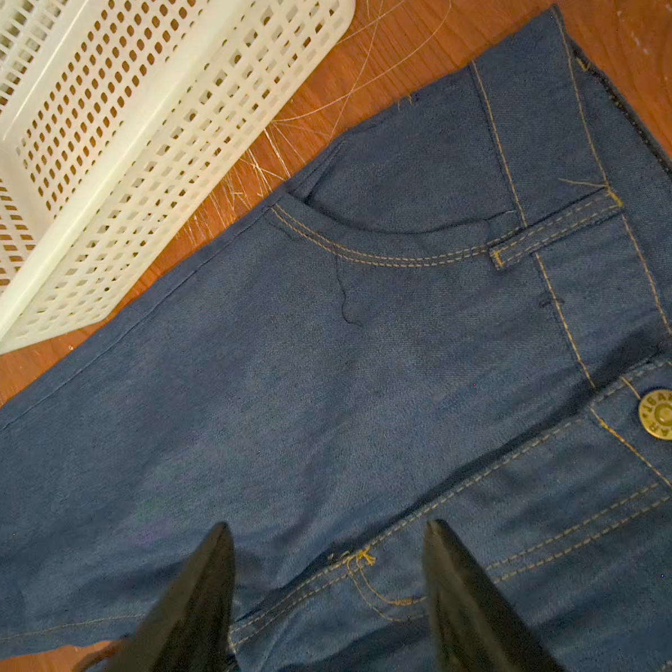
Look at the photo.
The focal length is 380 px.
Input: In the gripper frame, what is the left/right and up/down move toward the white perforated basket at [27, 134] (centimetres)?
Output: left by 25.8, up by 8.1
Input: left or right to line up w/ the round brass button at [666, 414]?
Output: right
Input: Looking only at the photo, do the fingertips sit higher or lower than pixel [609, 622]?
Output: higher
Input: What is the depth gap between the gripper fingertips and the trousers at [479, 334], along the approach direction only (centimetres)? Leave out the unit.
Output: 11.5
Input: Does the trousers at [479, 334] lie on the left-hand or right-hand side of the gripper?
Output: right
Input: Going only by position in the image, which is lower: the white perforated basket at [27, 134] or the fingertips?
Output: the fingertips
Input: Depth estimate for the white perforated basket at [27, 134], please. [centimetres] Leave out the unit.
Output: 32.8
